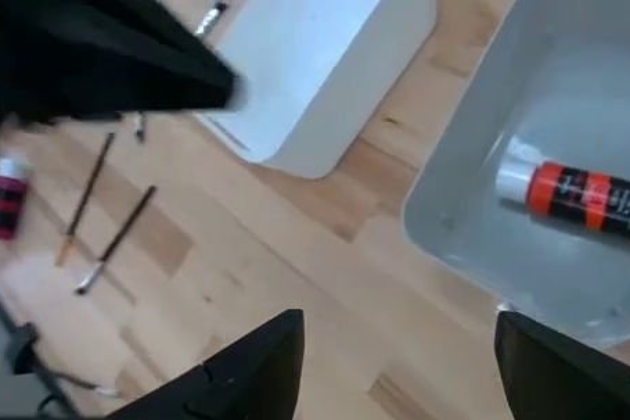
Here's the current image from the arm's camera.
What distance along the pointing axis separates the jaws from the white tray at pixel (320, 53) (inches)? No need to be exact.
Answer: Roughly 14 inches.
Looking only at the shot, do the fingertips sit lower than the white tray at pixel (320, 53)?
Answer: Yes.
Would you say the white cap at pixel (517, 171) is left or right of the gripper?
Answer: Right.
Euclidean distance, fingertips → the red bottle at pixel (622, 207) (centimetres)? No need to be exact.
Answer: Roughly 21 centimetres.
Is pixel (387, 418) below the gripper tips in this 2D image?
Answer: Yes.
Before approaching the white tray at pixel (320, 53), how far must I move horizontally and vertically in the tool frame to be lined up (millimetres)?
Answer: Left by 46 millimetres, then up by 81 millimetres.
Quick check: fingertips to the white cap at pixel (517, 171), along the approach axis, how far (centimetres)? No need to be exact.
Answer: Roughly 20 centimetres.
